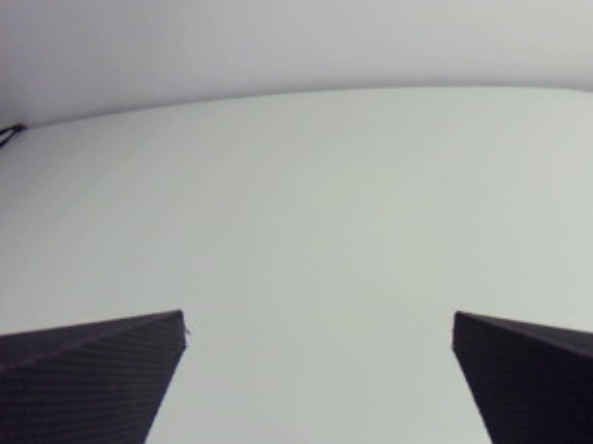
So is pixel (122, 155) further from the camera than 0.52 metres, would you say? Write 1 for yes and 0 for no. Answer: 1
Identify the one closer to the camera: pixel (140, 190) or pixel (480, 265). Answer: Pixel (480, 265)
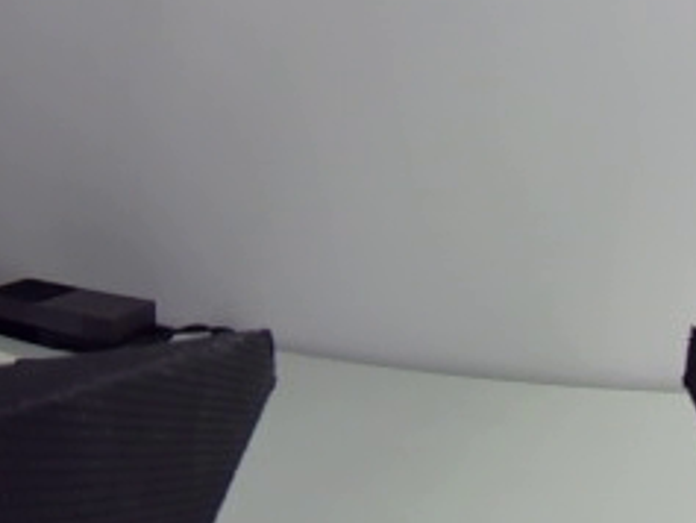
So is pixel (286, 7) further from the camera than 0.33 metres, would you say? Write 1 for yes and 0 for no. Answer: 1
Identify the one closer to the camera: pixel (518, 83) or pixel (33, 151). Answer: Pixel (518, 83)
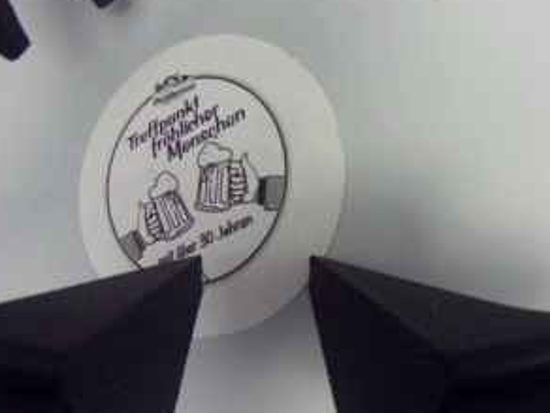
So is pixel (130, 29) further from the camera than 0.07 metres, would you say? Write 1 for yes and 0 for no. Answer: 1
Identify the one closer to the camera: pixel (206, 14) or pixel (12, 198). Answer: Pixel (206, 14)
